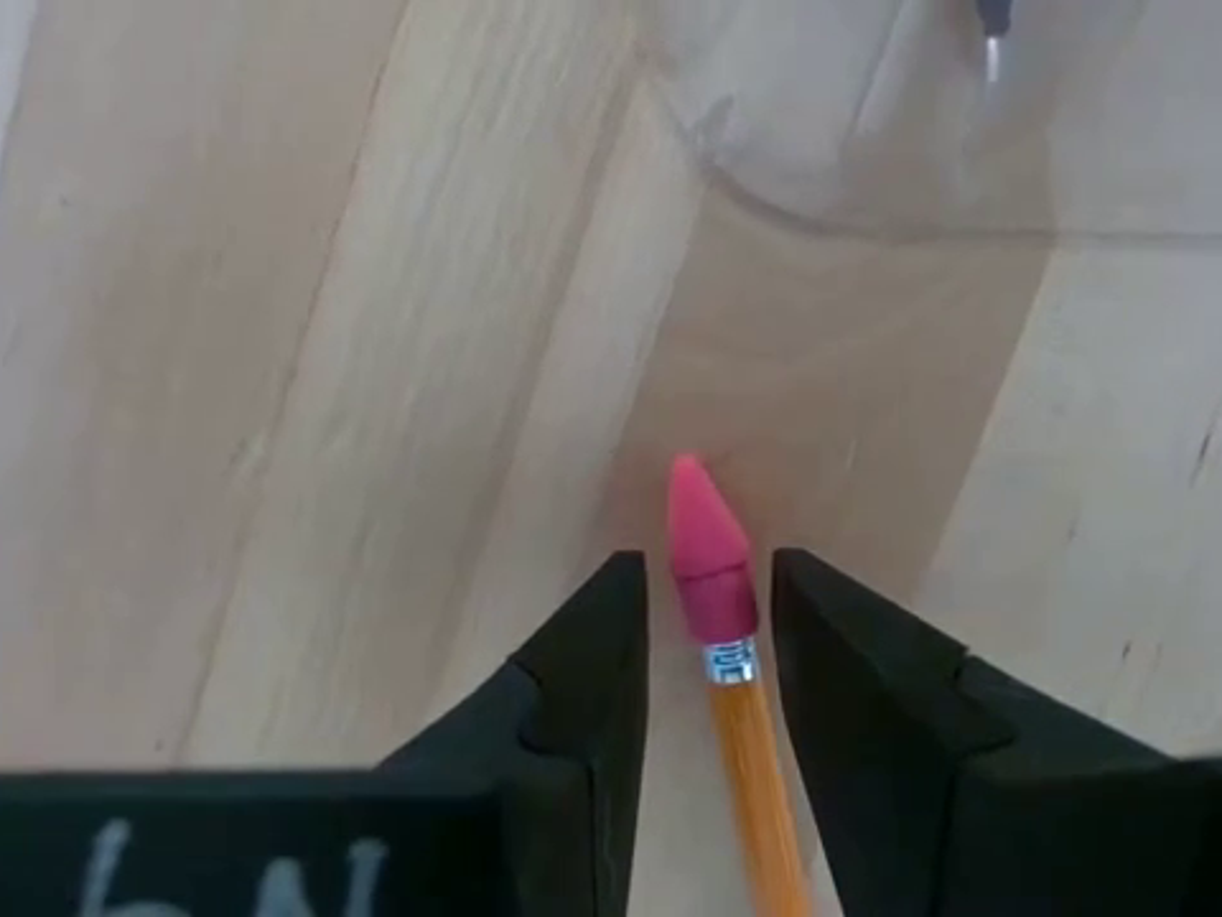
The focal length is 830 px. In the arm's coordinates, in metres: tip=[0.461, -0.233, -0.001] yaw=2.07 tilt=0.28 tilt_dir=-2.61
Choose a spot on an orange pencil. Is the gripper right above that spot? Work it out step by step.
Orange pencil: pixel (749, 790)
Going straight down, the gripper lands at: (710, 595)
Offset right in the image ≈ 0.006 m
Offset up in the image ≈ -0.028 m
Image right, in the arm's axes = (cos(yaw), sin(yaw)) = (cos(2.07), sin(2.07)) = (-0.479, 0.878)
Image up, in the arm's axes = (-sin(yaw), cos(yaw)) = (-0.878, -0.479)
Move = offset right * image right + offset up * image up = 0.006 * (-0.479, 0.878) + (-0.028) * (-0.878, -0.479) = (0.022, 0.019) m
Target = tip + move = (0.461, -0.233) + (0.022, 0.019) = (0.483, -0.214) m
Length of the move = sqrt(0.022^2 + 0.019^2) = 0.029 m
Lined up (within 0.02 m)? 0.029 >= 0.02, so no
